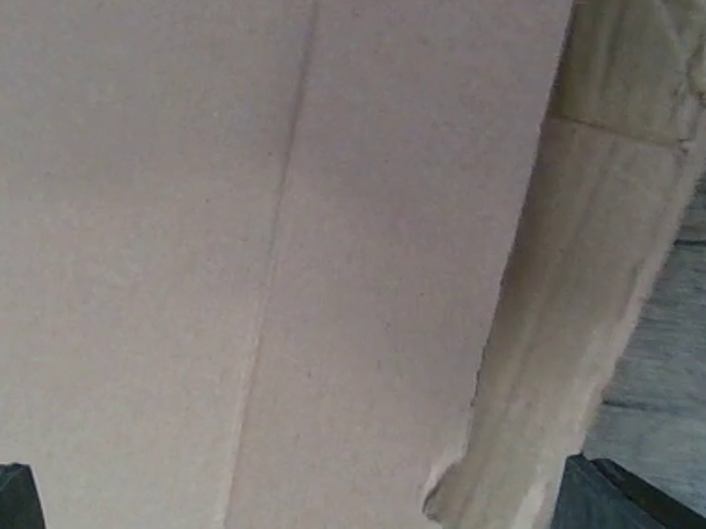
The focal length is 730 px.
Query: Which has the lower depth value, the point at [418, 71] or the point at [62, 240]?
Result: The nearer one is the point at [418, 71].
